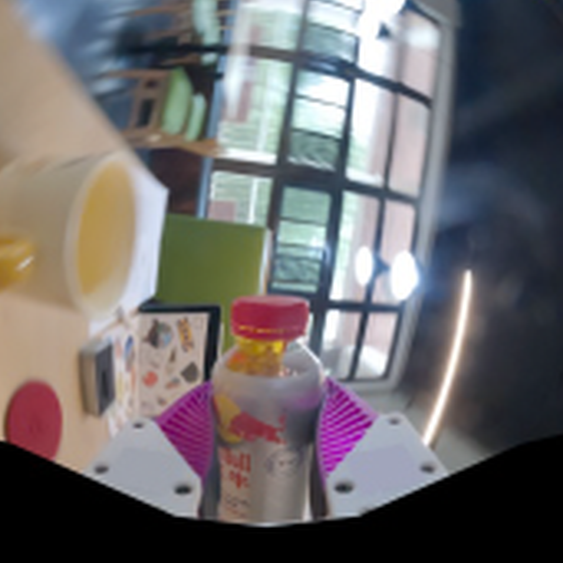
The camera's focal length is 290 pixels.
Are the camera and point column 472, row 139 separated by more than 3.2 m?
No.

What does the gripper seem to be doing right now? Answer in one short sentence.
It seems to be holding a bottle upright between its fingers.

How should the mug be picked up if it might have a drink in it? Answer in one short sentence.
Grip it gently and keep it level so that nothing spills.

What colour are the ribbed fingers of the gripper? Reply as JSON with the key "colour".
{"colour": "purple"}

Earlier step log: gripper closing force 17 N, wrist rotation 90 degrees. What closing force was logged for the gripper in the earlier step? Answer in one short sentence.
The logged closing force was 17 N.

